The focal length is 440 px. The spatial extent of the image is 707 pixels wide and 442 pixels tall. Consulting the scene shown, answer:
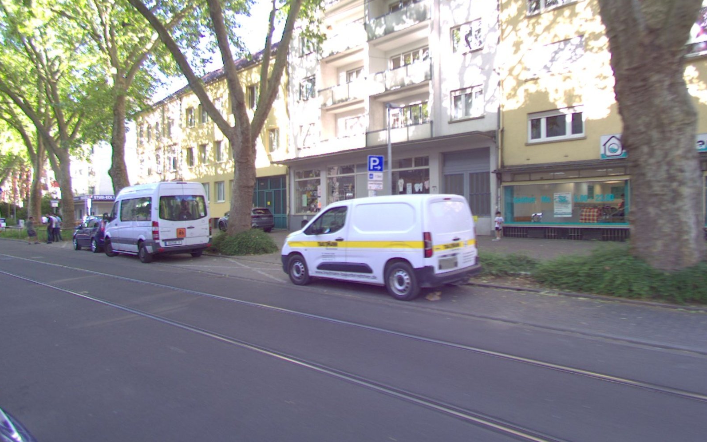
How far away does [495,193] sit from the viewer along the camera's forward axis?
2007cm

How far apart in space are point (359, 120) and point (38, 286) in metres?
20.5

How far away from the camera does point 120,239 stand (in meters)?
16.2

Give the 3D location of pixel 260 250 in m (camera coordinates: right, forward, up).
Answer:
(-3.25, 15.68, -1.00)

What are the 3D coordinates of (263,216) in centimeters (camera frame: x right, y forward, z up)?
(-595, 2970, 29)

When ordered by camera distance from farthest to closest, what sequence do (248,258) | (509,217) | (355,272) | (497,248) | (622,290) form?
1. (509,217)
2. (248,258)
3. (497,248)
4. (355,272)
5. (622,290)

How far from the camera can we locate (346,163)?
2687 centimetres

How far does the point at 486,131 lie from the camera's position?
2048 centimetres

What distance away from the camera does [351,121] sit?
28.2m

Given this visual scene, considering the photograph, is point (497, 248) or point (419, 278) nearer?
point (419, 278)

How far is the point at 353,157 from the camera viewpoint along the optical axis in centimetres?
2602

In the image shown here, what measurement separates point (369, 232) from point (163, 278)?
589cm

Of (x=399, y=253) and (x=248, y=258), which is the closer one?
(x=399, y=253)

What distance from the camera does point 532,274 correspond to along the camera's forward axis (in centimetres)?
887

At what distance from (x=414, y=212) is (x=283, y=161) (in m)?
25.1

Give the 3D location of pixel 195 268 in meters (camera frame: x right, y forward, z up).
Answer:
(-4.65, 13.20, -1.35)

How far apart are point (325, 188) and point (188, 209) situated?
14.2 metres

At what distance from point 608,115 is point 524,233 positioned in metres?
5.65

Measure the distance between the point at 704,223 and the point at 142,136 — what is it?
52978mm

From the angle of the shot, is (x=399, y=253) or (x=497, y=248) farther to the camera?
(x=497, y=248)

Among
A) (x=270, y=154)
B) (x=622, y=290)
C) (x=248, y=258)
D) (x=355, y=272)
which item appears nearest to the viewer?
(x=622, y=290)

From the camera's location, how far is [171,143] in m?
44.7

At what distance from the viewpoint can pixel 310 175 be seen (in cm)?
3224
